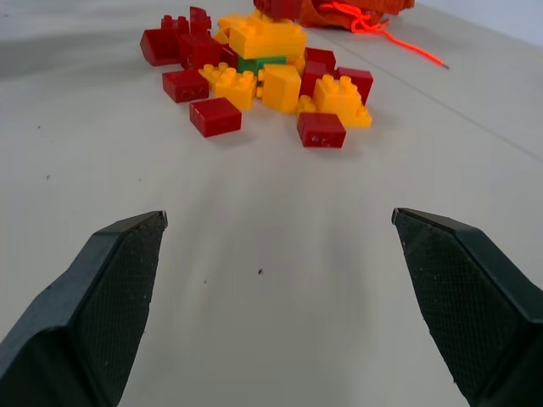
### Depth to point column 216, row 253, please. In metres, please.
0.173 metres

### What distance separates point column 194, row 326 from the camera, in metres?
0.143 metres

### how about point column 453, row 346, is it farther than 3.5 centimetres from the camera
Yes

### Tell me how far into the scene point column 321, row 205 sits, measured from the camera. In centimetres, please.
20.7 centimetres

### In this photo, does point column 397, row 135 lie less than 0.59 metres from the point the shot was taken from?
Yes

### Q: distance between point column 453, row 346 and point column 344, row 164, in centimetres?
18.1 centimetres

